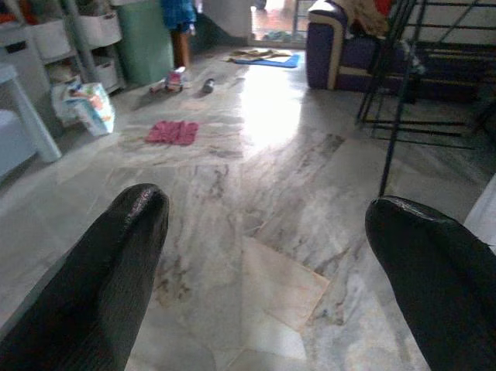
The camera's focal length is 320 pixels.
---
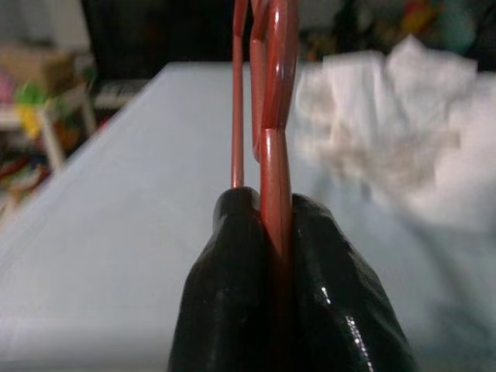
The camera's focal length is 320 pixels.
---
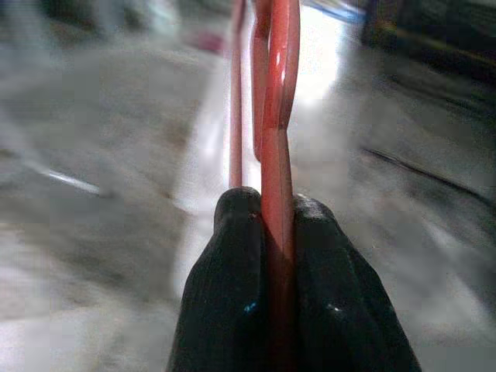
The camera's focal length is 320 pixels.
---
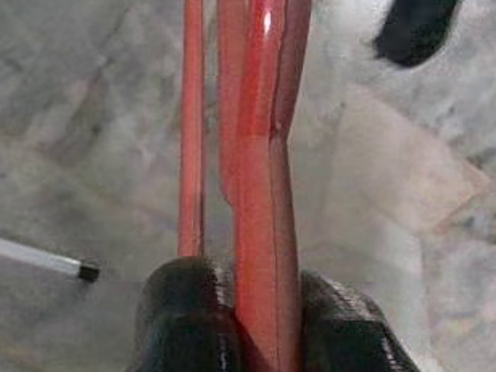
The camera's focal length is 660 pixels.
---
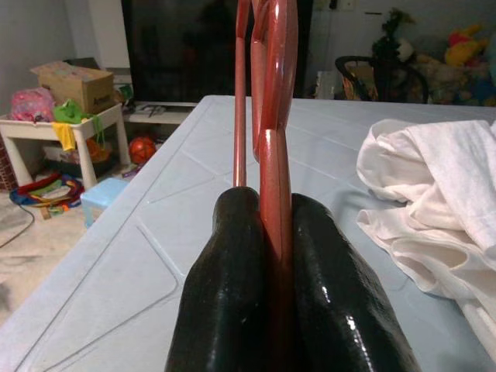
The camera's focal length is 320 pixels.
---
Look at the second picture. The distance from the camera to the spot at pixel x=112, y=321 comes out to 0.6 ft.
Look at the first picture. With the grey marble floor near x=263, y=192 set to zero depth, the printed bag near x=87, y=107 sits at 0.9 ft.
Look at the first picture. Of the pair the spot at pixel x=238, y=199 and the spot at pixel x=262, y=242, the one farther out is the spot at pixel x=238, y=199.
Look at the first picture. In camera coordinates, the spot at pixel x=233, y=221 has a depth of 4.0 ft.
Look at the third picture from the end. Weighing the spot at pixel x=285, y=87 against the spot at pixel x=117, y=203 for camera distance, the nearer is the spot at pixel x=285, y=87.
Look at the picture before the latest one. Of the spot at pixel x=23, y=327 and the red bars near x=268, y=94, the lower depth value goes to the red bars near x=268, y=94.
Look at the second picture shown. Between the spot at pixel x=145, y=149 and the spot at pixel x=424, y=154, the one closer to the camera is the spot at pixel x=424, y=154.
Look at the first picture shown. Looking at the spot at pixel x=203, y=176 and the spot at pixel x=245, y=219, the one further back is the spot at pixel x=203, y=176.
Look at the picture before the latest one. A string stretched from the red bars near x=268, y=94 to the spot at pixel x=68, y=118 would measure 3.8 ft.
